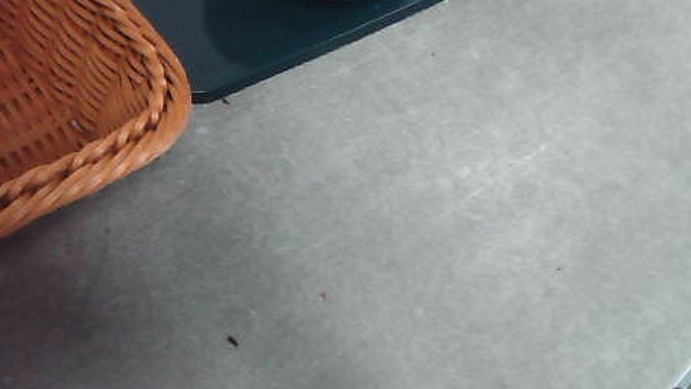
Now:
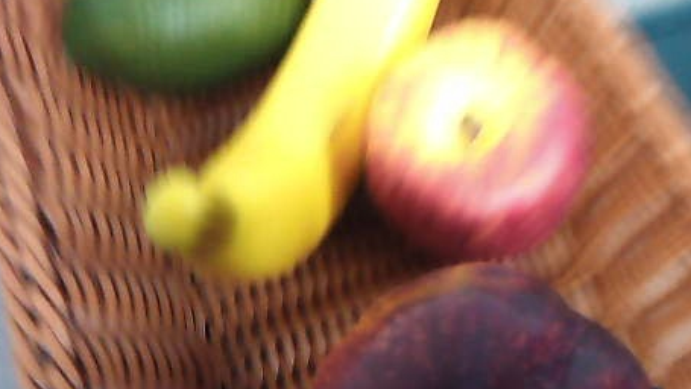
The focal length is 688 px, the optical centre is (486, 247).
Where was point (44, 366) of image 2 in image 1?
out of view
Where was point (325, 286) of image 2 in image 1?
out of view
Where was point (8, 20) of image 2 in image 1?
out of view
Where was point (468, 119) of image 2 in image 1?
out of view
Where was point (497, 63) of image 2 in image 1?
out of view
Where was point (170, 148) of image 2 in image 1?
out of view
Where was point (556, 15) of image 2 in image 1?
out of view
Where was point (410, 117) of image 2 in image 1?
out of view
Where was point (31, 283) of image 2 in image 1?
out of view
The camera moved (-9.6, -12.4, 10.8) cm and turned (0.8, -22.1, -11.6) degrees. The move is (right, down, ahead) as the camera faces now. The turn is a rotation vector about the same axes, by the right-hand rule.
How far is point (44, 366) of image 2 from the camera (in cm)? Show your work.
Same point in image 1: out of view, so can't triangulate
Estimated depth ~ 17.6 cm
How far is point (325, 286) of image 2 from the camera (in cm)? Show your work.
Same point in image 1: out of view, so can't triangulate
Estimated depth ~ 24.3 cm
